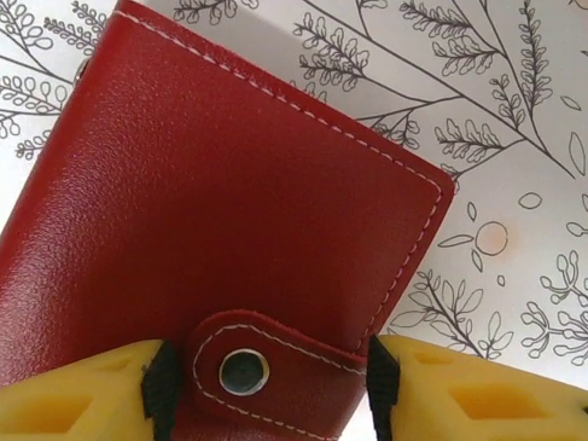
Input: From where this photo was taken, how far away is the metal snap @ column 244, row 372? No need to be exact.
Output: ~4 inches
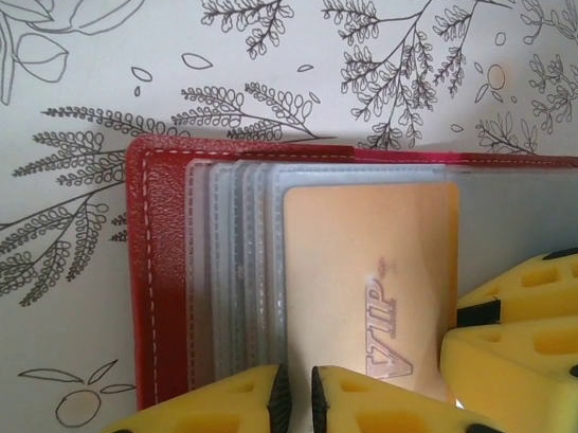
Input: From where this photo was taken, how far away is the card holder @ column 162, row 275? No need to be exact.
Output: ~3 inches
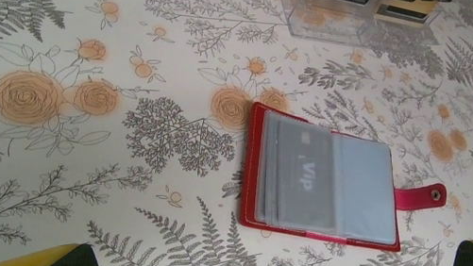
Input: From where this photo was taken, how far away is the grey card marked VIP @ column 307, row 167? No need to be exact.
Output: ~12 inches
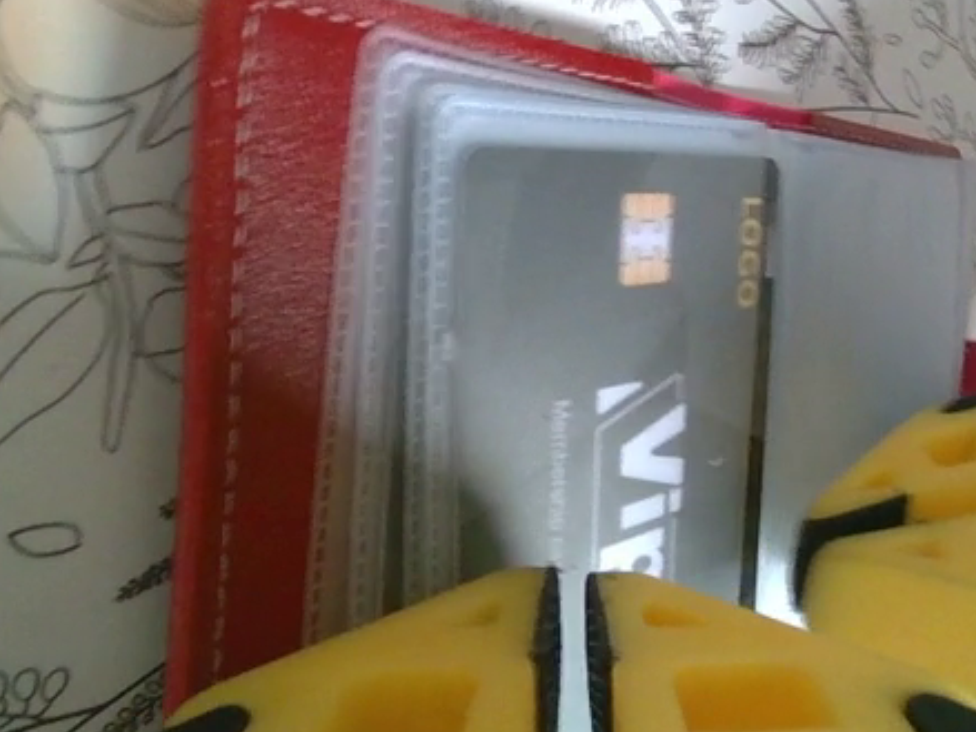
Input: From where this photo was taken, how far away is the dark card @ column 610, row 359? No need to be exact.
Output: ~4 inches
